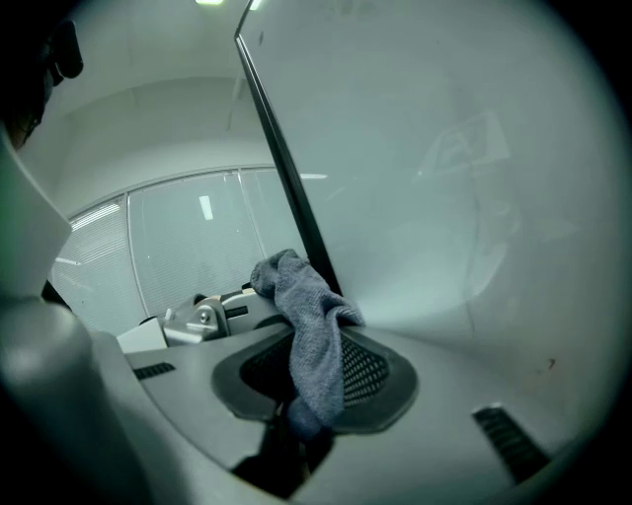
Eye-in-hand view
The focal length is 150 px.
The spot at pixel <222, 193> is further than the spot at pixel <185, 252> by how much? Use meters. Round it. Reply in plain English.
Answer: From the camera, the spot at pixel <222, 193> is more distant than the spot at pixel <185, 252> by 0.2 m.
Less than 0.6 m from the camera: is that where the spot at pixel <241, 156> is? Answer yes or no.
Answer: No
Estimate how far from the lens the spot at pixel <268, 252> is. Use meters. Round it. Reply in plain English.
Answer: The spot at pixel <268, 252> sits 1.3 m from the camera.
